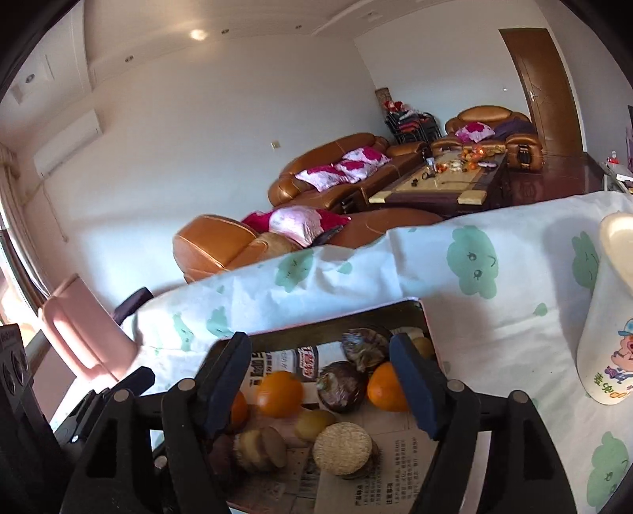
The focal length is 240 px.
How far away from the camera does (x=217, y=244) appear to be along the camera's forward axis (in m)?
1.176

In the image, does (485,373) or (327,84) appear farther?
(327,84)

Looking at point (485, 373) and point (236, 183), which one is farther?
point (236, 183)

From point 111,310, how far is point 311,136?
10.248 ft

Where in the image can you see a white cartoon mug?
(605, 336)

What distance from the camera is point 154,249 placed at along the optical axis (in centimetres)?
195.8

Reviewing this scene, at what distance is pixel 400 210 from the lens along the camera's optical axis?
1.367m

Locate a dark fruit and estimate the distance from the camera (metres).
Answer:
[341, 386], 0.155 metres

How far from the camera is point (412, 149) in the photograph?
285.8cm

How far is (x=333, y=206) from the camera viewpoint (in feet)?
6.478

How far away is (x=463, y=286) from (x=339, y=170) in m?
2.502

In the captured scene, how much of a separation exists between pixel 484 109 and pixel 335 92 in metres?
2.280

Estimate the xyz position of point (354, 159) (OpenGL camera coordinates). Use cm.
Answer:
(42.1, 135.5, -266.0)

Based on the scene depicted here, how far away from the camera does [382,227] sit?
128.4cm

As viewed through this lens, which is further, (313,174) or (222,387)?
(313,174)

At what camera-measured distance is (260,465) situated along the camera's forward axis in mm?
119

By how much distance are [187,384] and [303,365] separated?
0.152m

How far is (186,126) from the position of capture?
190.9 cm

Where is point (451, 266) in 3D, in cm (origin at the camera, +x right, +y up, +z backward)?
(10.8, 0.5, -17.8)
